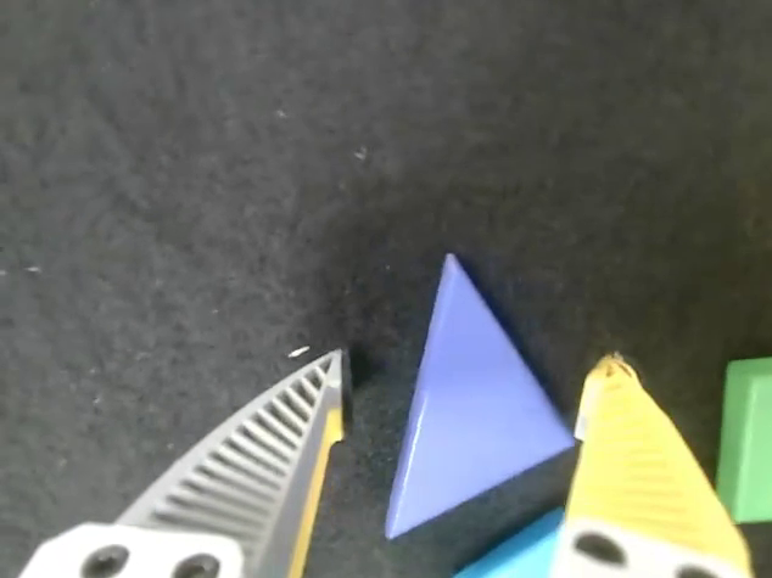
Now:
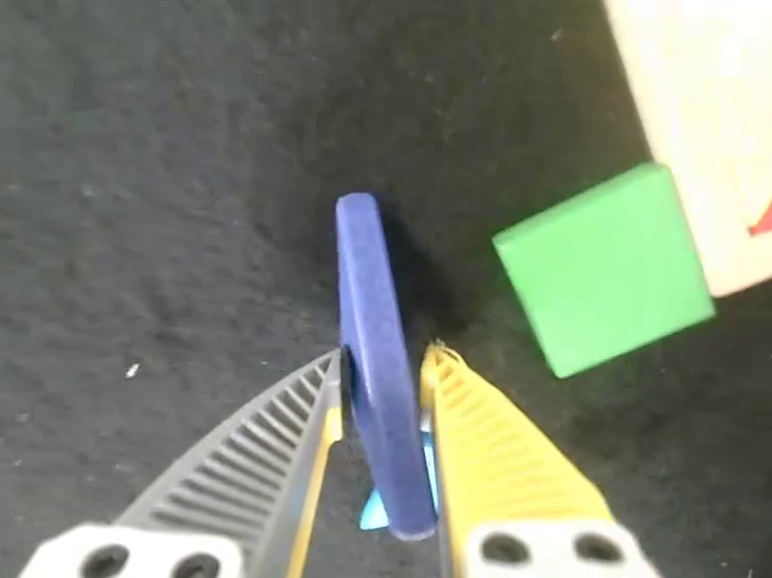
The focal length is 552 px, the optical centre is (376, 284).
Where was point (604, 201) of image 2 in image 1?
out of view
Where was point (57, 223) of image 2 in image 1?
[297, 162]
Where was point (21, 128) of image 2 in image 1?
[316, 47]
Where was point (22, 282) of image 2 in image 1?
[218, 208]
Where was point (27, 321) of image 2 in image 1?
[198, 251]
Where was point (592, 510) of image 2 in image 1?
on the gripper
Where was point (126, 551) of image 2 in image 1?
on the gripper
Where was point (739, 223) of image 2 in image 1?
out of view
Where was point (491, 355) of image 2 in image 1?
hidden
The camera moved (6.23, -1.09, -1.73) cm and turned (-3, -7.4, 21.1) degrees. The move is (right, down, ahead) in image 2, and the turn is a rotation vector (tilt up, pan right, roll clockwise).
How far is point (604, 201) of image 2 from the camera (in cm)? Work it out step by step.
Same point in image 1: out of view, so can't triangulate
Estimated depth ~ 10.9 cm
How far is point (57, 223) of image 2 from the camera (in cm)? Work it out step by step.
Same point in image 1: (297, 162)
Lens distortion: small
Without the rotation = (297, 162) rotated by (3, 7.4, -21.1) degrees = (323, 158)
Parallax in x = 323 - 57 = 266 px
Pixels from centre = 323 - 376 = -53 px
Depth = (focal length * move right - pixels from centre * move ahead) / parallax = (552 * 6.23 - (-53) * (-1.73)) / 266 = (3438.96 - 91.69) / 266 = 3347.27 / 266 = 12.6 cm
